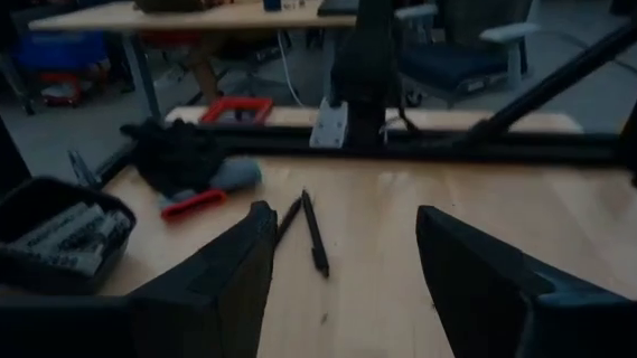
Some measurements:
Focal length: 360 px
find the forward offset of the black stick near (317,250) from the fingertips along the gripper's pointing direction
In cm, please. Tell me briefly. Roughly 22.3 cm ahead of the tips.
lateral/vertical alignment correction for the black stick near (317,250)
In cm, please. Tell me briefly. It needs 0.5 cm left and 16.0 cm down.
